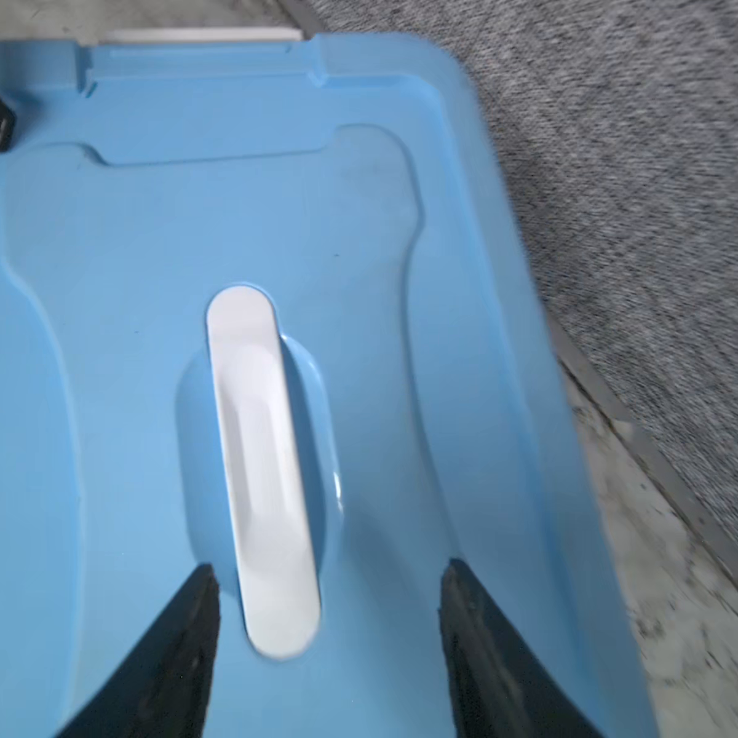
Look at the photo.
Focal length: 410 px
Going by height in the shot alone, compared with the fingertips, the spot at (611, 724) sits lower.
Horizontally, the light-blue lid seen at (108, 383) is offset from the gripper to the left.
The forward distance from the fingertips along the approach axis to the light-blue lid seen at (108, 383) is 0.058 meters.
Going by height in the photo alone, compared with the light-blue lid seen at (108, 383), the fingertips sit lower.
